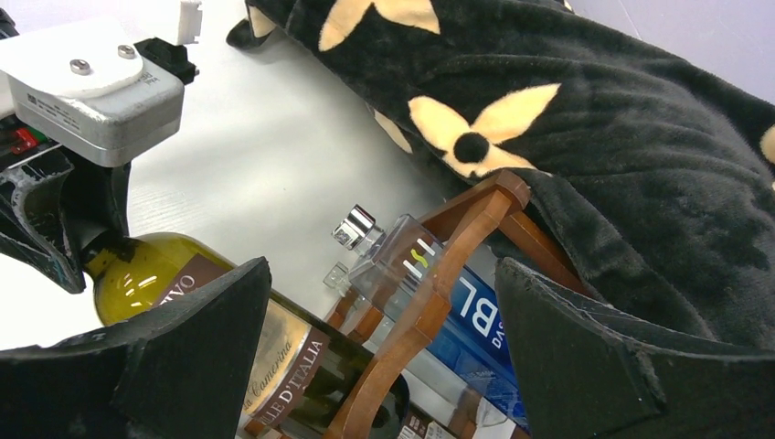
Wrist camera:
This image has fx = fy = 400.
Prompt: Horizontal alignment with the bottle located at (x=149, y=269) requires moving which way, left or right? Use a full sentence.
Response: For alignment with the bottle located at (x=149, y=269), the direction of travel is left.

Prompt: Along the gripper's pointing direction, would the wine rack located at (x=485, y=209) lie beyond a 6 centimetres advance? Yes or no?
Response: Yes.

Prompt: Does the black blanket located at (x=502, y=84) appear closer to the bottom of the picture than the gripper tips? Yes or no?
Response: No.

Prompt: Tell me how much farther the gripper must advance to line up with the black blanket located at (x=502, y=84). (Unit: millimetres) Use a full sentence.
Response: In the gripper's forward direction, the gap from the tips to the black blanket located at (x=502, y=84) measures 230 millimetres.

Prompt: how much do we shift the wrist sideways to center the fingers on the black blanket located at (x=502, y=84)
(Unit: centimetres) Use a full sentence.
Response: Measured left/right from the fingertips, the black blanket located at (x=502, y=84) sits 10.4 centimetres to the right.

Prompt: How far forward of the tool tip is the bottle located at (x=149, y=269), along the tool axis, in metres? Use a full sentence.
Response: The forward distance from the fingertips along the tool axis to the bottle located at (x=149, y=269) is 0.046 metres.

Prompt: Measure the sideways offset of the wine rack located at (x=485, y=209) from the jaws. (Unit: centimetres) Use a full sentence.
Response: The sideways correction needed to align the end effector with the wine rack located at (x=485, y=209) is 7.3 centimetres to the right.

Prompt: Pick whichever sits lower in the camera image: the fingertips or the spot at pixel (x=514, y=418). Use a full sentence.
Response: In the camera image, the spot at pixel (x=514, y=418) appears lower than the fingertips.

